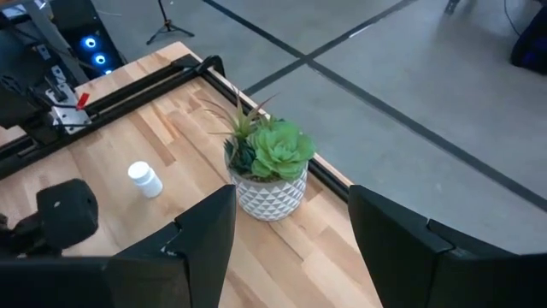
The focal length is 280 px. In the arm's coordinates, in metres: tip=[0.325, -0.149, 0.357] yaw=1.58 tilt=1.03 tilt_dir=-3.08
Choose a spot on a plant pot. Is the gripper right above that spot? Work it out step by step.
Plant pot: pixel (269, 192)
Where the gripper would land: below the picture
Error right in the picture ~ -0.037 m
Error up in the picture ~ 0.154 m
Picture right, in the arm's axes = (cos(yaw), sin(yaw)) = (cos(1.58), sin(1.58)) = (-0.009, 1.000)
Picture up, in the arm's axes = (-sin(yaw), cos(yaw)) = (-1.000, -0.009)
Move = error right * picture right + error up * picture up = -0.037 * (-0.009, 1.000) + 0.154 * (-1.000, -0.009) = (-0.154, -0.038) m
Goal = tip + move = (0.325, -0.149) + (-0.154, -0.038) = (0.171, -0.187) m
Distance to move = sqrt((-0.154)**2 + (-0.038)**2) = 0.159 m
Lined up (within 0.02 m)? 0.159 >= 0.02, so no
